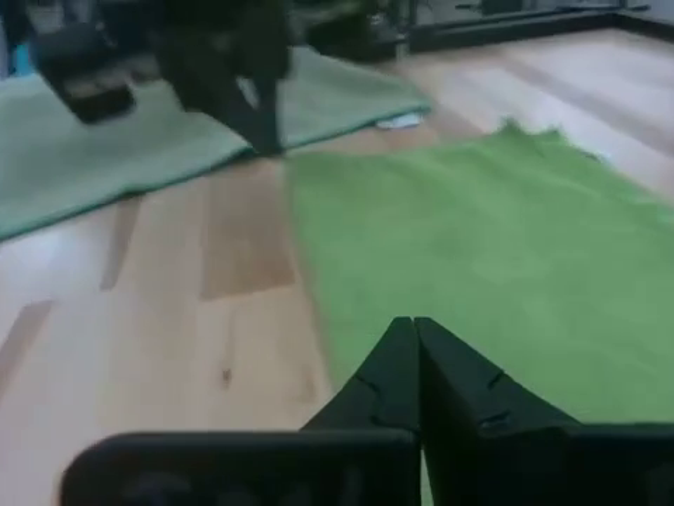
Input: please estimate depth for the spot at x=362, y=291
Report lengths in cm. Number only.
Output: 21.4
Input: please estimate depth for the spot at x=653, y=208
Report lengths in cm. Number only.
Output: 24.5
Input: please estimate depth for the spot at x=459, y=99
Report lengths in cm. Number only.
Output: 41.8
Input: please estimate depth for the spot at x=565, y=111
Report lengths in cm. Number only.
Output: 37.2
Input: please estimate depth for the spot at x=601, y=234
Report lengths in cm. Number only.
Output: 23.1
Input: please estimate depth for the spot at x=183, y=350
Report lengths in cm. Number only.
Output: 19.7
